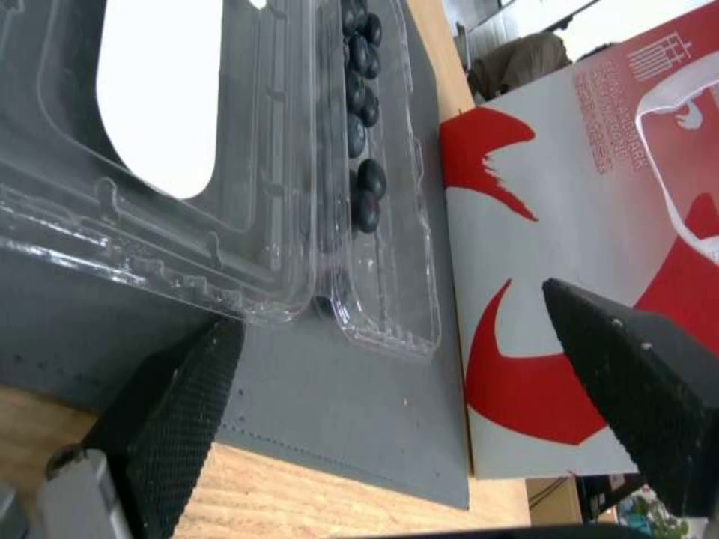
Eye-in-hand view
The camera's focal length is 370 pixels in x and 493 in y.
Pixel column 524, row 251 is at a depth of 33.1 cm.
From the camera's viewpoint, the farther of pixel column 331, row 345 and pixel column 686, row 385 is pixel column 331, row 345.
The range from the camera to pixel column 37, row 352 is 7.4 cm.
The estimated depth of pixel column 439, row 146 from the camera is 42.2 cm.
The camera depth at pixel column 278, row 101 is 16.2 cm.
In camera coordinates, pixel column 513, row 513 has a depth of 41.5 cm.
